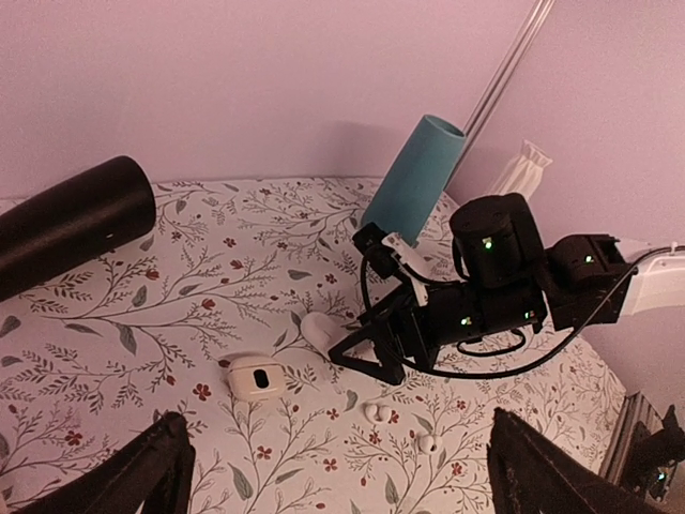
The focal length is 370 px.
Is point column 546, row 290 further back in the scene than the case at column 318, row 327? Nope.
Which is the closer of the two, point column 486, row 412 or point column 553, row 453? Point column 553, row 453 is in front.
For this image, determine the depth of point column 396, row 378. Maybe 12.5 inches.
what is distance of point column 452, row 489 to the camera It's about 12.4 inches away.
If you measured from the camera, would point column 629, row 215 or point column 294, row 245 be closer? Point column 294, row 245 is in front.
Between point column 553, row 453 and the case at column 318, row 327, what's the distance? roughly 13.0 inches
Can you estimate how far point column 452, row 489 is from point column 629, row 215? They're about 25.5 inches apart.
